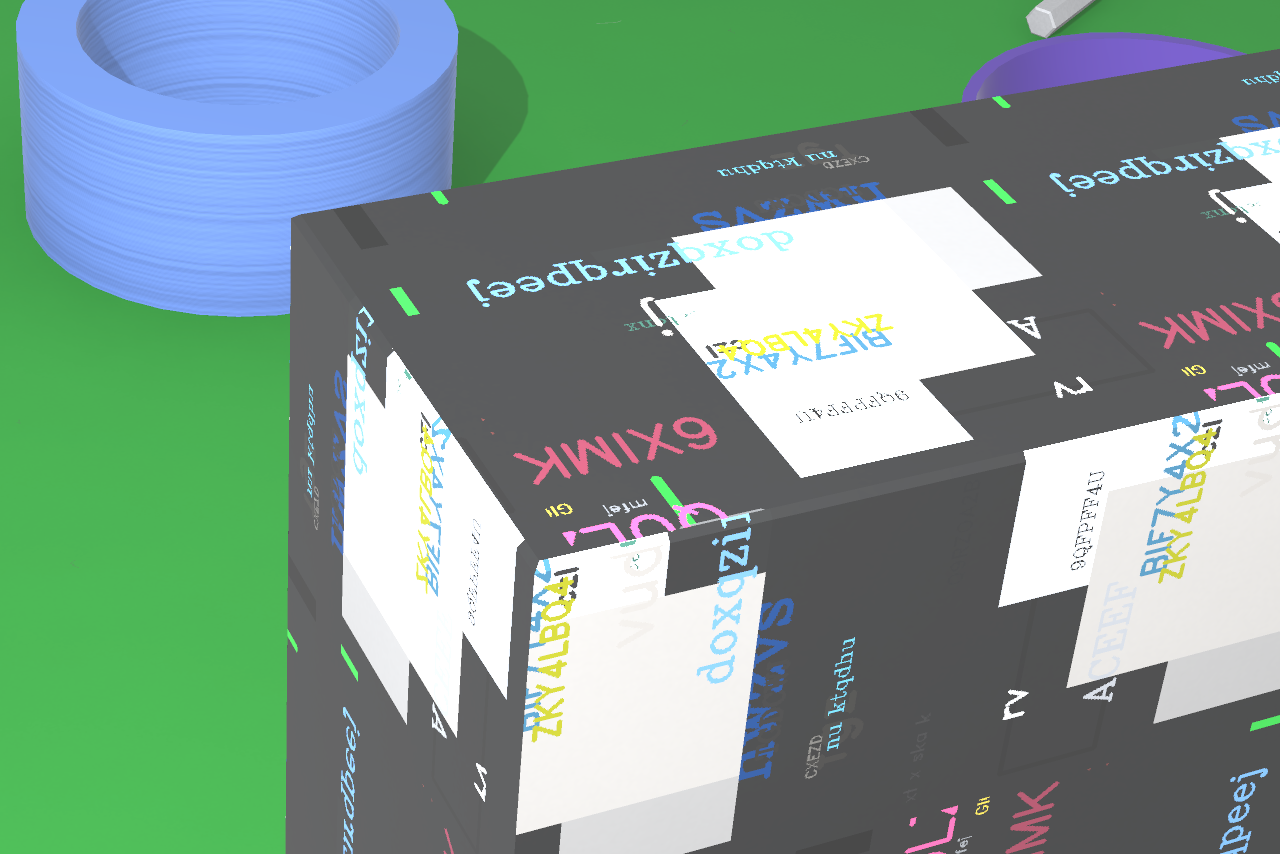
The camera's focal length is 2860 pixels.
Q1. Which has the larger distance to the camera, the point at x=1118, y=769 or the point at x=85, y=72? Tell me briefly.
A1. The point at x=85, y=72, I'd say.

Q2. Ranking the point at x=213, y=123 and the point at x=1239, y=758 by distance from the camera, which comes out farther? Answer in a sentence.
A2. The farther one is the point at x=213, y=123.

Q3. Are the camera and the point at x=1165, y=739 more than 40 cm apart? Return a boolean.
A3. False

